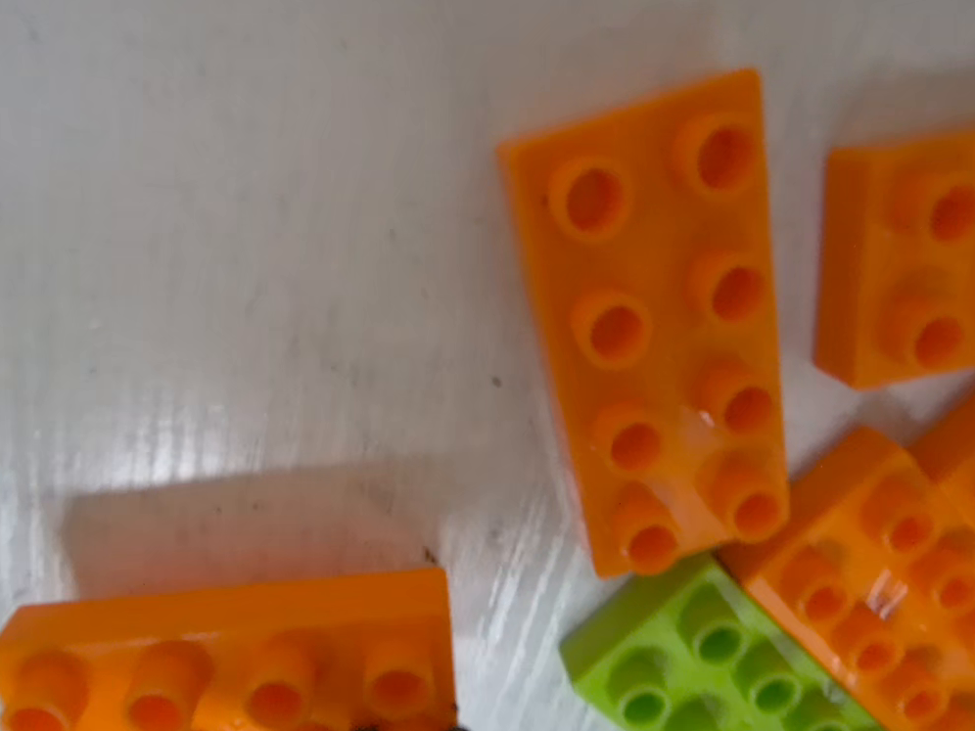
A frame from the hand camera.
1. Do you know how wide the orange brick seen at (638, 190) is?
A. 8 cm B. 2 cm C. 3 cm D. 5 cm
C
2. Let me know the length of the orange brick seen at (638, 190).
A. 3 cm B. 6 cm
B
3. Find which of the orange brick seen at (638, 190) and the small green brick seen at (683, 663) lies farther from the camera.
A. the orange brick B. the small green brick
B
